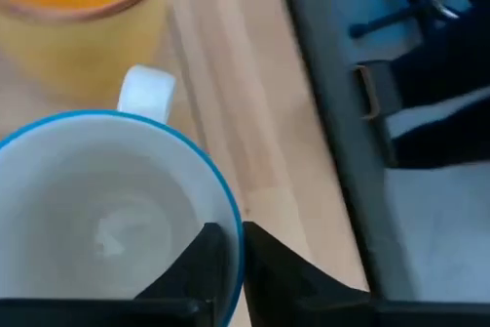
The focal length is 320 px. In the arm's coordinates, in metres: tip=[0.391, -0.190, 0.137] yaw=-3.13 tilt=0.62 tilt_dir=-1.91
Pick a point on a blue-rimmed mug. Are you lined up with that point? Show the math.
Blue-rimmed mug: pixel (85, 229)
Going straight down, the gripper lands at: (182, 243)
Error right in the image ≈ -0.051 m
Error up in the image ≈ 0.004 m
Image right, in the arm's axes = (cos(yaw), sin(yaw)) = (cos(-3.13), sin(-3.13)) = (-1.000, -0.012)
Image up, in the arm's axes = (-sin(yaw), cos(yaw)) = (0.012, -1.000)
Move = error right × image right + error up × image up = -0.051 × (-1.000, -0.012) + 0.004 × (0.012, -1.000) = (0.051, -0.003) m
Goal = tip + move = (0.391, -0.190) + (0.051, -0.003) = (0.442, -0.193) m
Distance to move = √(0.051² + (-0.003)²) = 0.051 m
Lined up (within 0.02 m)? 0.051 ≥ 0.02, so no
